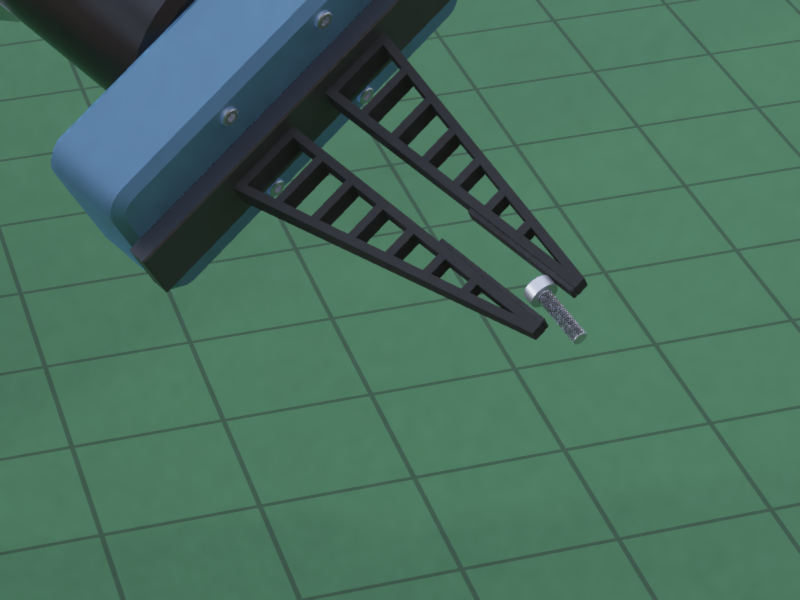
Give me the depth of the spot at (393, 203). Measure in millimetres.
1034 millimeters
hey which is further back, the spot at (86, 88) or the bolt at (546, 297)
the spot at (86, 88)
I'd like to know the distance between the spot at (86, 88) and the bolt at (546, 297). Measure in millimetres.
511 millimeters
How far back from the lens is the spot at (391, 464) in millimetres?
886 millimeters
